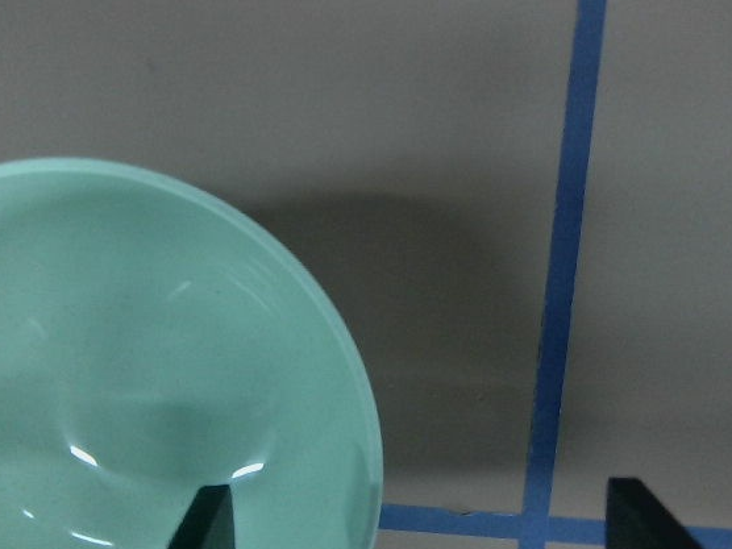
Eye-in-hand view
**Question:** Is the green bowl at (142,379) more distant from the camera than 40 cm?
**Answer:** no

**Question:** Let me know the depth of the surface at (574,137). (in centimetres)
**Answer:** 20.0 cm

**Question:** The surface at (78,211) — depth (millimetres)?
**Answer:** 181 mm

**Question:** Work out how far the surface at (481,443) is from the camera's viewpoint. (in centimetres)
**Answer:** 21.3 cm

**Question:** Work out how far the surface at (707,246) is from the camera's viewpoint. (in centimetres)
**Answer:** 20.3 cm

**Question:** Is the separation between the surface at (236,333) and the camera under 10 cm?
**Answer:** no

